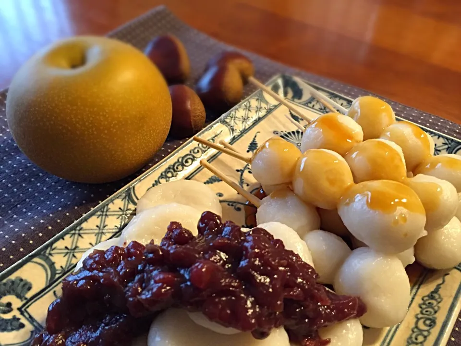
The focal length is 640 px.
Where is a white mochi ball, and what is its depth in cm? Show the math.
Location: (383, 215)
Edges: (341, 198), (426, 232)
Size in pixels = √((426 − 341)² + (232 − 198)²) = 92 px
Actual size ≈ 3.6 cm
Depth = focal length × actual size ÷ size in pixels = 640 × 3.6 ÷ 92 = 25.0 cm
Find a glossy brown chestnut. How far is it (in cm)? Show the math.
Location: (186, 112)
Edges: (183, 85), (188, 136)
Size in pixels = √((188 − 183)² + (136 − 85)²) = 51 px
Actual size ≈ 3.0 cm
Depth = focal length × actual size ÷ size in pixels = 640 × 3.0 ÷ 51 = 37.6 cm
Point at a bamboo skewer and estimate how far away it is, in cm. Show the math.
Location: (279, 98)
Edges: (248, 78), (310, 120)
Size in pixels = √((310 − 248)² + (120 − 78)²) = 75 px
Actual size ≈ 4.2 cm
Depth = focal length × actual size ÷ size in pixels = 640 × 4.2 ÷ 75 = 35.8 cm
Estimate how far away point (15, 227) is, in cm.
31.3
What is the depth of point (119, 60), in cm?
31.0
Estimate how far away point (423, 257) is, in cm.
27.4
